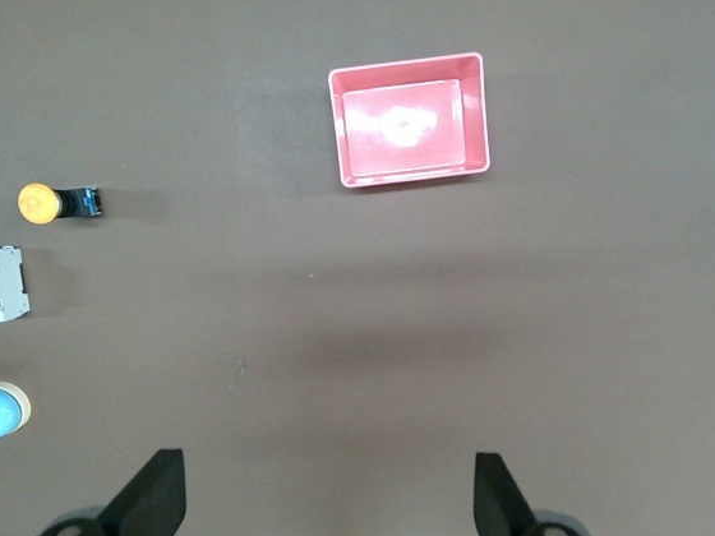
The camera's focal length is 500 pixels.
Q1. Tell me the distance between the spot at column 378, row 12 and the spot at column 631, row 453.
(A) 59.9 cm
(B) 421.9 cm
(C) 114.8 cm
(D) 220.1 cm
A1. (A)

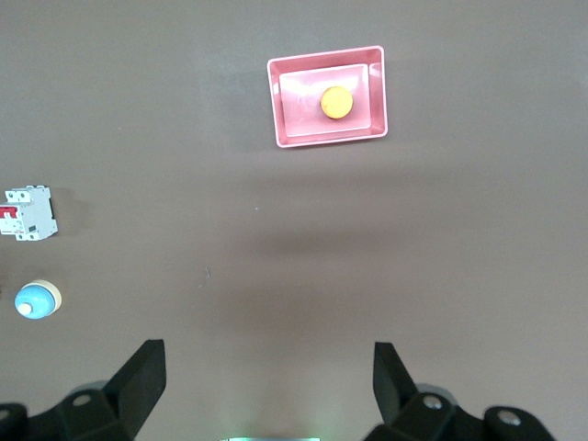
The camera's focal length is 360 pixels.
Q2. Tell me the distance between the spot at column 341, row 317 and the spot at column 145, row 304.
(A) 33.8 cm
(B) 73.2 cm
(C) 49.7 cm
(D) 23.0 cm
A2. (A)

